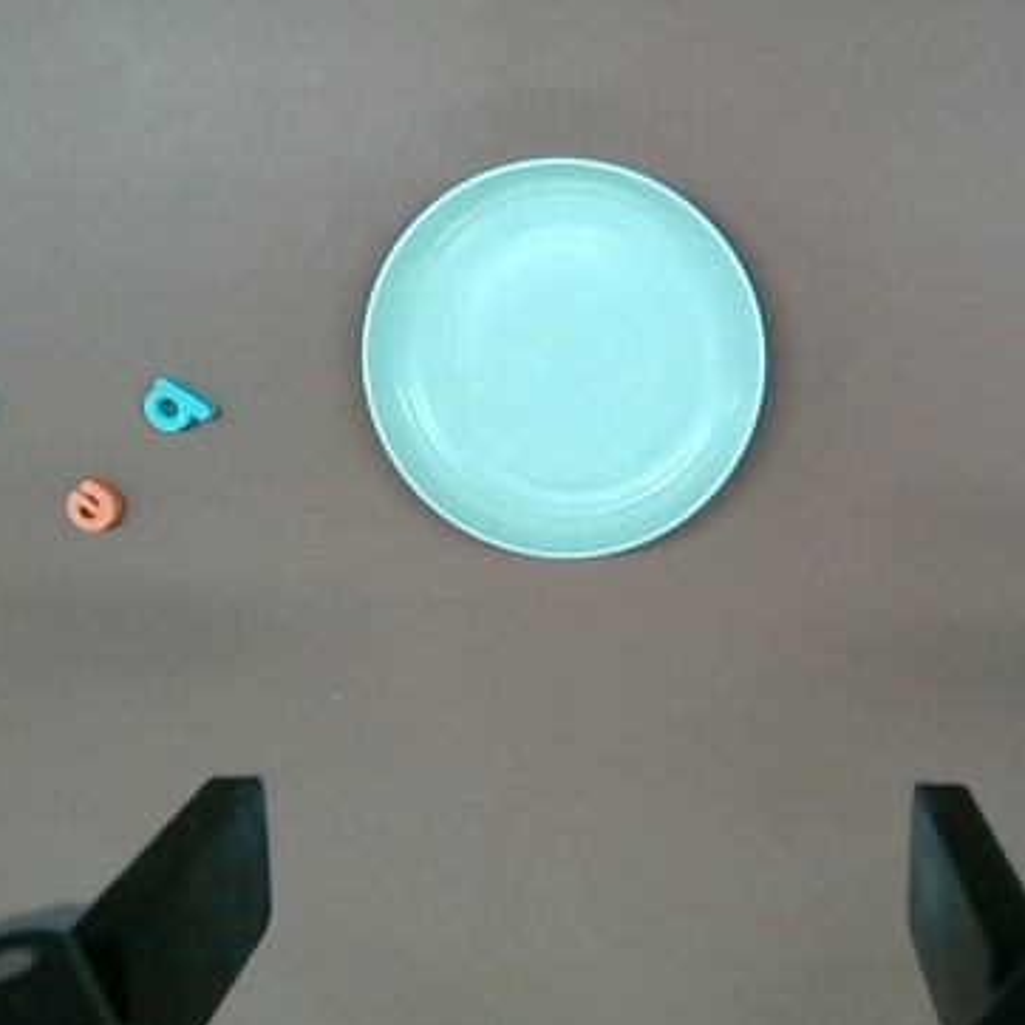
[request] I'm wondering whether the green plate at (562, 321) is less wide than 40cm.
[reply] Yes.
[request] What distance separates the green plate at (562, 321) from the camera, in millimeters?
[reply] Approximately 558mm.
